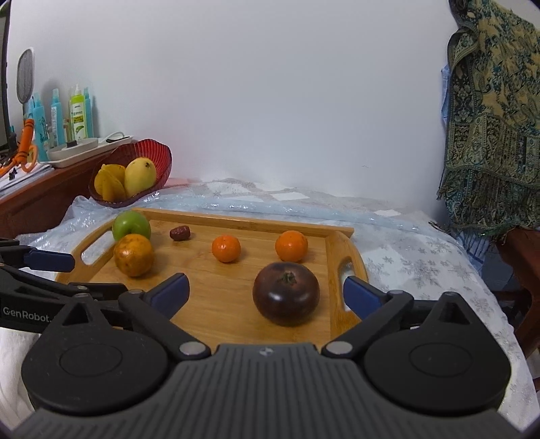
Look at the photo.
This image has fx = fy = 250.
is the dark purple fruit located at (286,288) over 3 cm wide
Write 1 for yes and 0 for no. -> 1
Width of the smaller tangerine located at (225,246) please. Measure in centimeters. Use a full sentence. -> A gripper closing on the smaller tangerine located at (225,246) needs an opening of about 3.7 cm.
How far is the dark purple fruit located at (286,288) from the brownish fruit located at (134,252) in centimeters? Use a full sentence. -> The Euclidean distance from the dark purple fruit located at (286,288) to the brownish fruit located at (134,252) measures 17.6 cm.
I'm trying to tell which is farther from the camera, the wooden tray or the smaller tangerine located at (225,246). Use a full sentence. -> Between the wooden tray and the smaller tangerine located at (225,246), the greater distance from the camera belongs to the smaller tangerine.
